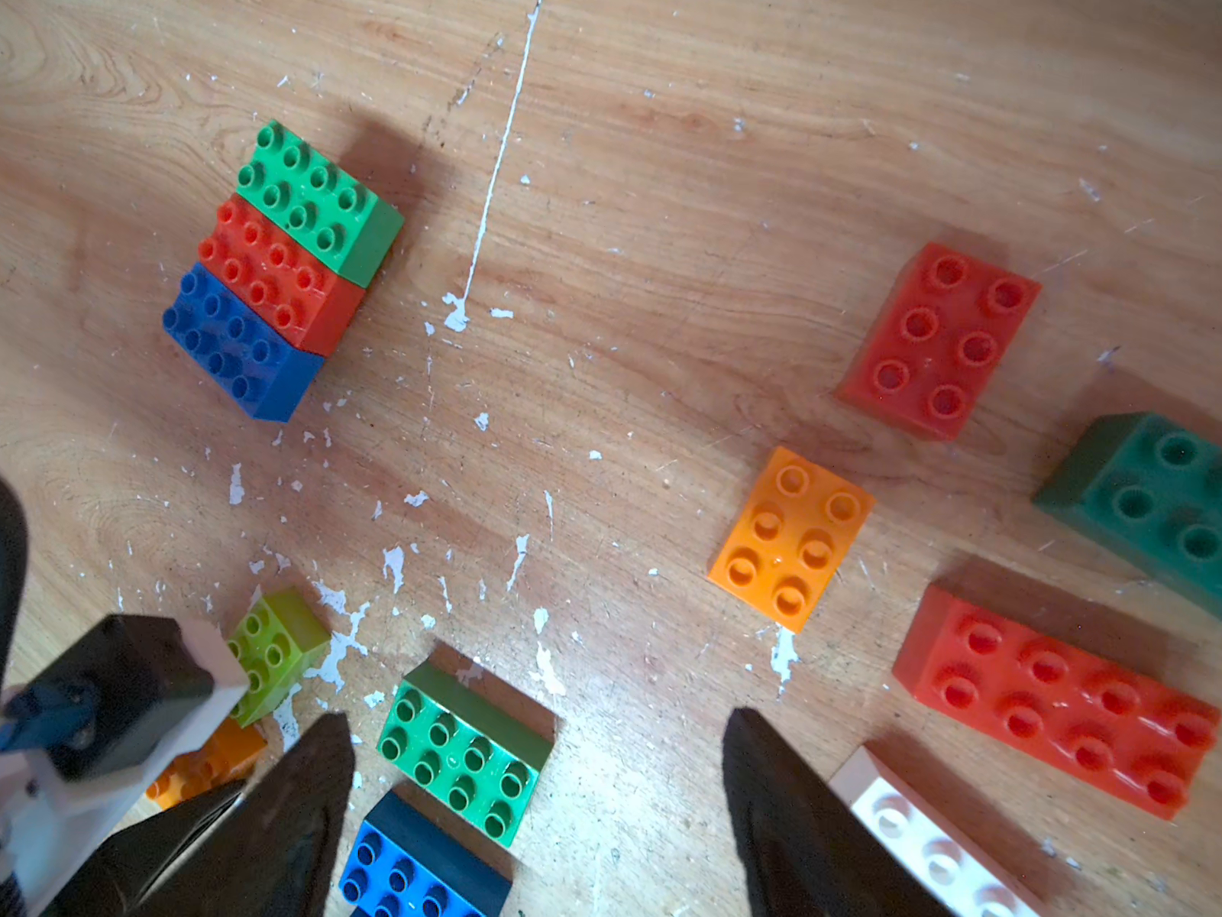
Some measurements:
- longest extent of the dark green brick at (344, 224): 0.067 m.
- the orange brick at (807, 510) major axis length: 0.047 m.
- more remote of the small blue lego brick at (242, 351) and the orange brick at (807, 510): The small blue lego brick.
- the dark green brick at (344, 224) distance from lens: 0.198 m.
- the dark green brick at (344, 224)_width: 0.031 m.
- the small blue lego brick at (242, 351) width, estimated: 0.029 m.
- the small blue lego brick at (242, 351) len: 0.069 m.
